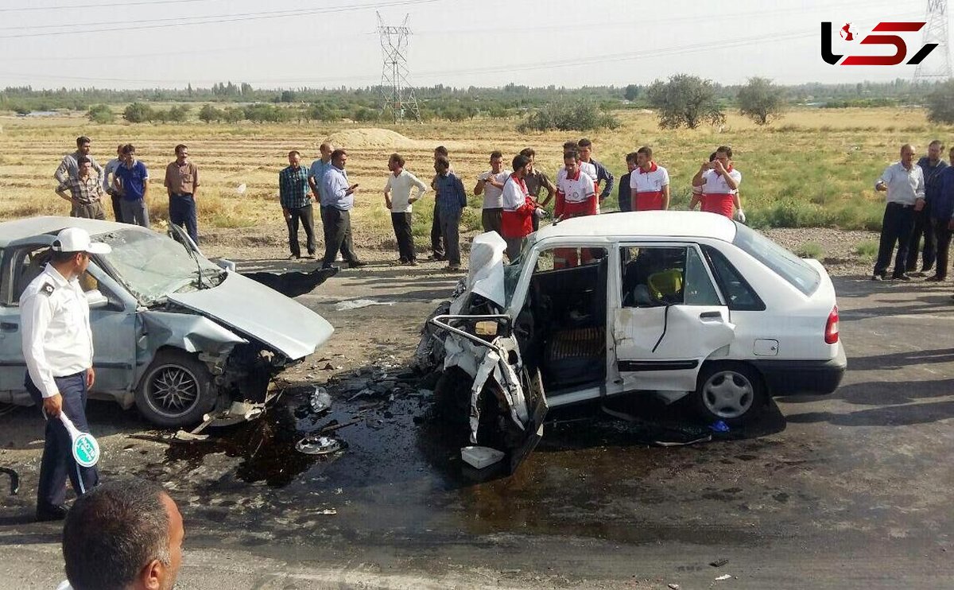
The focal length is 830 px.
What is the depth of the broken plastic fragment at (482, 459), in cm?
598.0
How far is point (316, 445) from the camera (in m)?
6.46
